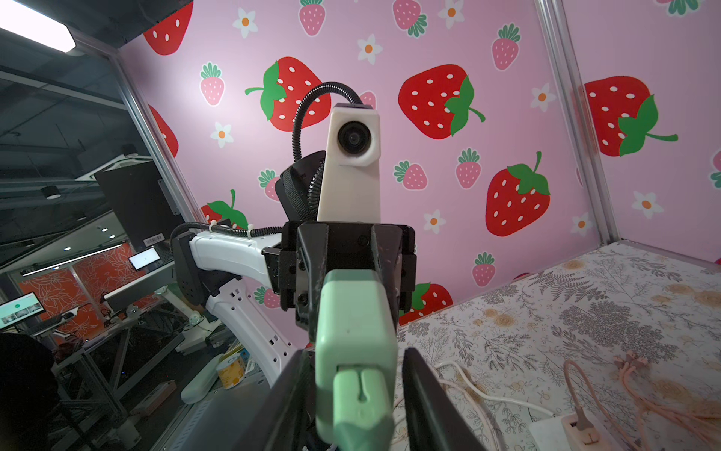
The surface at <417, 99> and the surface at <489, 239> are 40.7 centimetres apart.
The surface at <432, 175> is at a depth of 68.2 centimetres.
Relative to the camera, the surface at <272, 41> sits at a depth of 63.9 centimetres.
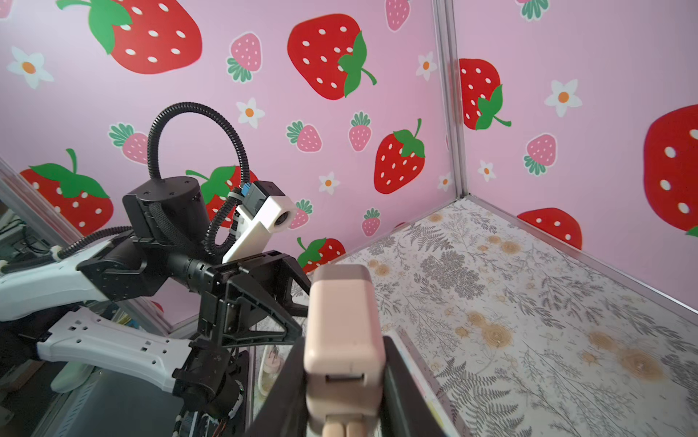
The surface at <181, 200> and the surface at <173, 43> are 43.2 centimetres apart.
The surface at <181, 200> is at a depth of 25.6 centimetres.
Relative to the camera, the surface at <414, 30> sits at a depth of 61.2 centimetres.
